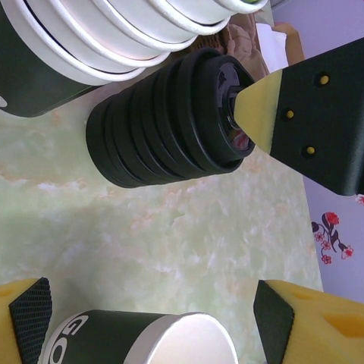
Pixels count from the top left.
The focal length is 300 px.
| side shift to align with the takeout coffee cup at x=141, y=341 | 0.5 cm left |
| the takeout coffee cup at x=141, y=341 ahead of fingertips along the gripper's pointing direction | 2.2 cm |
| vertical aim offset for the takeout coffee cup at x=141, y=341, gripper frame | 7.0 cm down |
